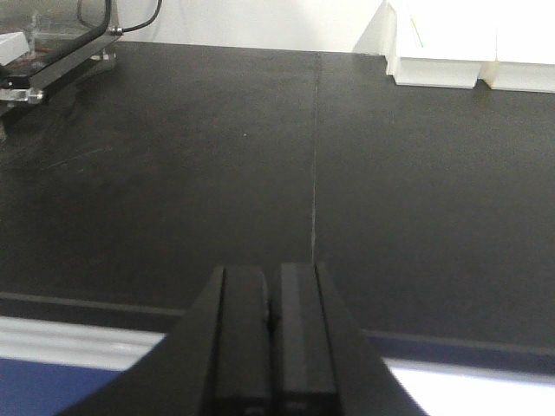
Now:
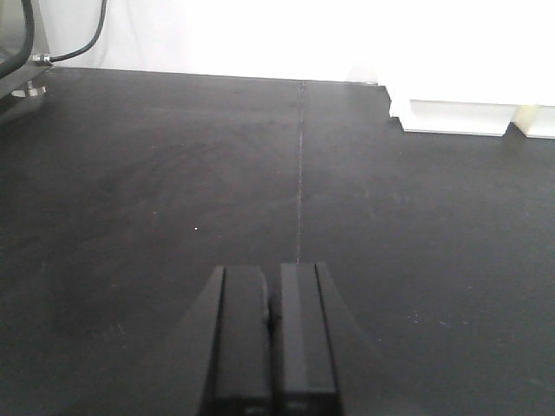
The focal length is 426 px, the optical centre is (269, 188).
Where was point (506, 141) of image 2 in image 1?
[476, 92]
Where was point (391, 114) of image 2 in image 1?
[387, 73]
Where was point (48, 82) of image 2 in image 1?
[117, 51]
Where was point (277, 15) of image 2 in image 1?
out of view
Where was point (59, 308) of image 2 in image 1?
[161, 170]
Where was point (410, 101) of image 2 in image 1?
[400, 59]
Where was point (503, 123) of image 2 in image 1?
[472, 77]
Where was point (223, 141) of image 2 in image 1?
[256, 89]
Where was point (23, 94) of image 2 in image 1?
[99, 58]
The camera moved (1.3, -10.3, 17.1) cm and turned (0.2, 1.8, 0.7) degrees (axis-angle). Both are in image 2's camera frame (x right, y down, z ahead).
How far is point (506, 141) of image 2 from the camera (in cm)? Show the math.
In image 1: (476, 92)
Lens distortion: small
Without the rotation = (476, 92) rotated by (-0.2, -1.8, -0.7) degrees = (458, 93)
Disparity in x = 458 - 506 = -48 px
Pixels from centre = 458 - 269 = 189 px
Depth = (focal length * move right - pixels from centre * move ahead) / disparity = (426 * 1.3 - 189 * 17.1) / (-48) = (553.8 - 3231.9) / (-48) = -2678.1 / (-48) = 55.8 cm
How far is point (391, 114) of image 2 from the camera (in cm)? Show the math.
In image 1: (387, 73)
Lens distortion: small
Without the rotation = (387, 73) rotated by (-0.2, -1.8, -0.7) degrees = (371, 74)
Disparity in y = 74 - 114 = -40 px
Pixels from centre = 74 - 188 = -114 px
Depth = (focal length * move down - pixels from centre * move ahead) / disparity = (426 * (-10.3) - (-114) * 17.1) / (-40) = (-4387.8 - (-1949.4)) / (-40) = -2438.4 / (-40) = 61.0 cm
